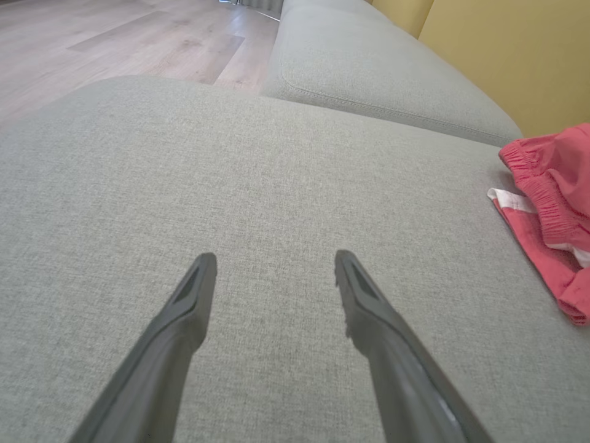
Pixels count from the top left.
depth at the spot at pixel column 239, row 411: 13 centimeters
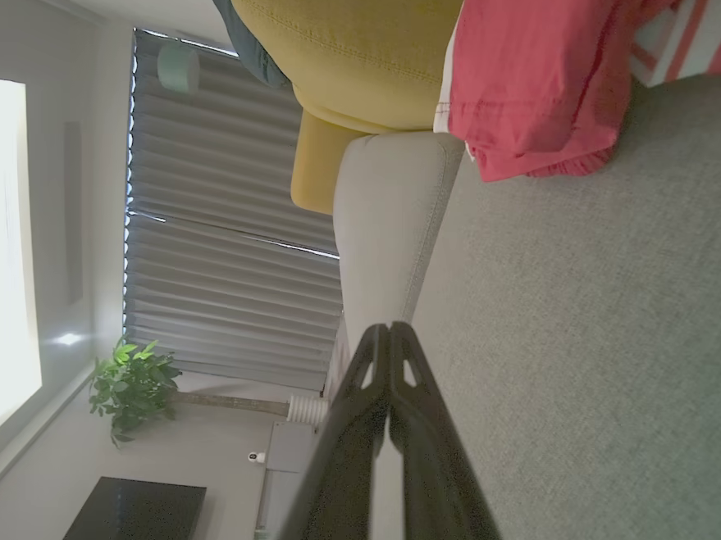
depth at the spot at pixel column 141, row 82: 347 centimeters
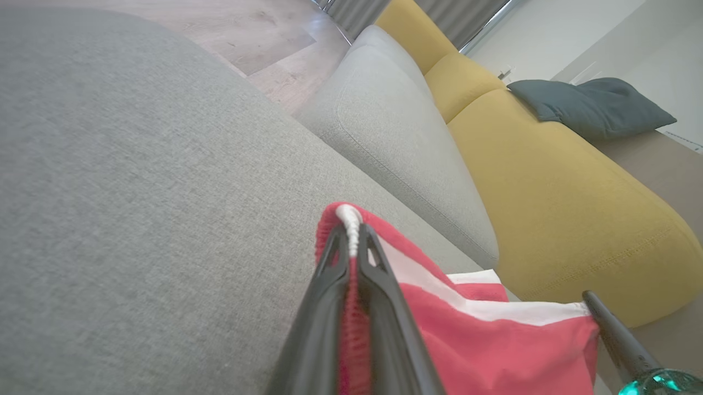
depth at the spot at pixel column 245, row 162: 20 centimeters
